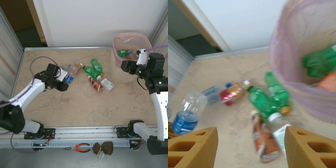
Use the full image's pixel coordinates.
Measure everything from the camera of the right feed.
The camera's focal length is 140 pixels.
Distance from the fingertips to the green bottle @ (x=328, y=56): 285 mm.
With the gripper as reference, the red-label bottle @ (x=231, y=94) sits to the left.
Projected onto the approach axis, the distance from the fingertips to the red-label bottle @ (x=231, y=94) comes to 389 mm.
